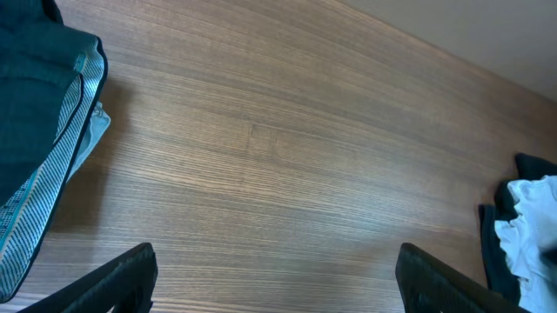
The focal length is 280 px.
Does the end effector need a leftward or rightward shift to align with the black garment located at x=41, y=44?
left
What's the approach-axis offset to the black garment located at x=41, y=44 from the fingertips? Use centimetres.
about 18.8 centimeters
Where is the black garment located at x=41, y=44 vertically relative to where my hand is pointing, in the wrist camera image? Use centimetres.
5.3 centimeters up
